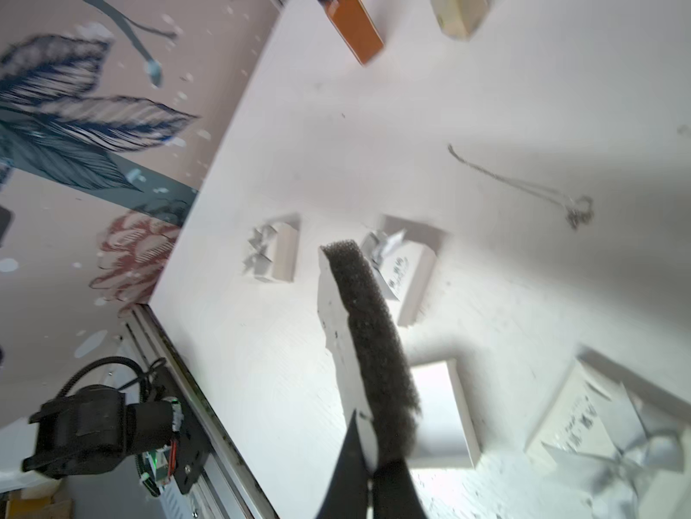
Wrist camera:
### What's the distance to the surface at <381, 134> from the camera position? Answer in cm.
37.8 centimetres

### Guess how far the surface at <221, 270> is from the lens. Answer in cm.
52.3 centimetres

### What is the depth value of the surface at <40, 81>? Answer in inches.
19.8 inches

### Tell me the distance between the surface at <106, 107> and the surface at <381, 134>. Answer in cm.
51.9 centimetres

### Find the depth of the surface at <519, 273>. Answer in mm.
242 millimetres

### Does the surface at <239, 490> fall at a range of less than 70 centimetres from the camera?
yes

